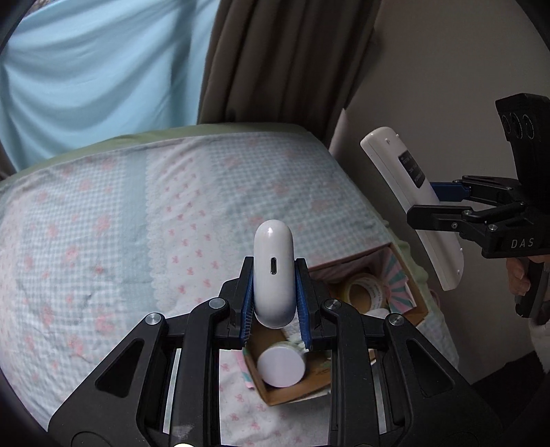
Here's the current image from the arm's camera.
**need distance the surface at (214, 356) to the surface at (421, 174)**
188 millimeters

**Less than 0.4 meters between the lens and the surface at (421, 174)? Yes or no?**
Yes

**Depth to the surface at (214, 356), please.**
55 millimeters

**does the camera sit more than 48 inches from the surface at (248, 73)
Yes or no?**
No

